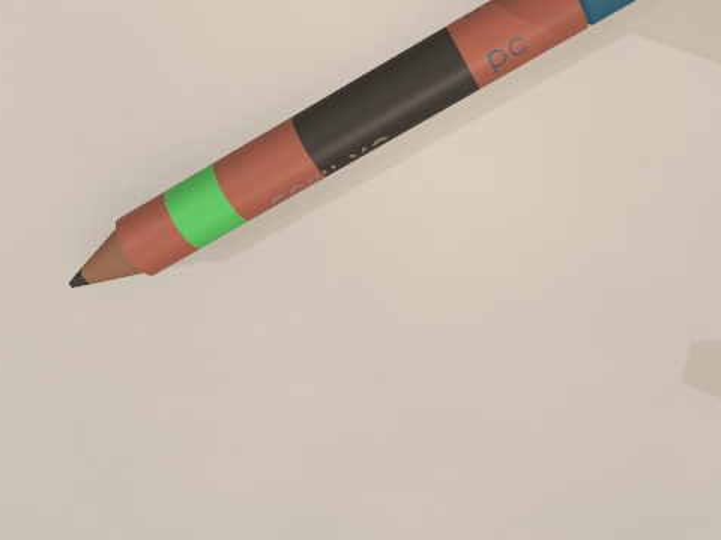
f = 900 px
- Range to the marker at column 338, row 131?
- about 6.2 inches
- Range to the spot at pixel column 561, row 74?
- about 6.6 inches
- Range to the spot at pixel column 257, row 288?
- about 7.4 inches
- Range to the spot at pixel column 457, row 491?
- about 8.8 inches
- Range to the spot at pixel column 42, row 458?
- about 8.1 inches
